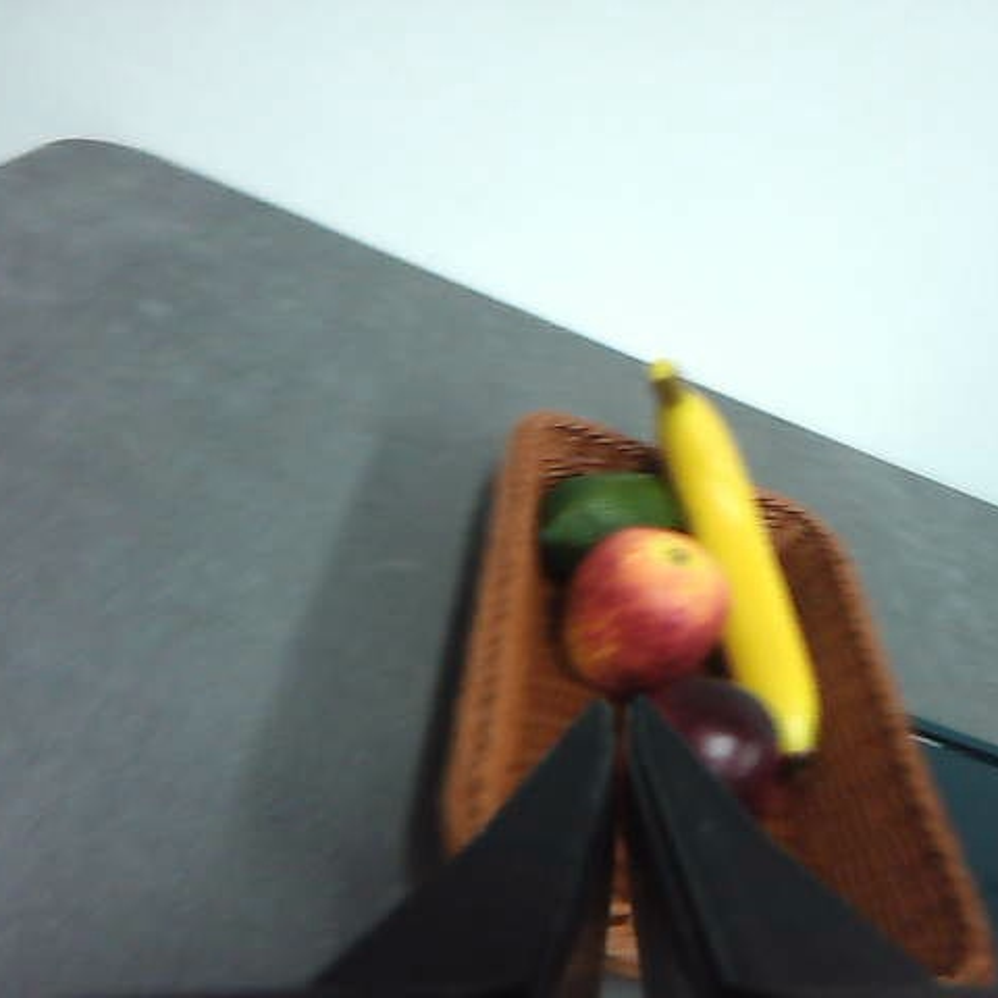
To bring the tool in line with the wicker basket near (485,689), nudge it left.
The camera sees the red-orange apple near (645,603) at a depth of 38.5 cm.
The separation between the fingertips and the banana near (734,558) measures 33.7 cm.
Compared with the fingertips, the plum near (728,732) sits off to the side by 3.8 cm right.
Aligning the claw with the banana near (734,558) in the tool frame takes 5.4 cm right and 11.5 cm down.
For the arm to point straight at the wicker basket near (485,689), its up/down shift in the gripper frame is 9.7 cm down.
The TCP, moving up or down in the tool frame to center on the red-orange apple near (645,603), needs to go 10.3 cm down.
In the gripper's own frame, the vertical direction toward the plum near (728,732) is down.
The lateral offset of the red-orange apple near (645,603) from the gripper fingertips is 0.9 cm right.
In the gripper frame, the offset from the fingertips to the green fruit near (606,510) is 0.8 cm left, 8.9 cm down and 30.9 cm forward.
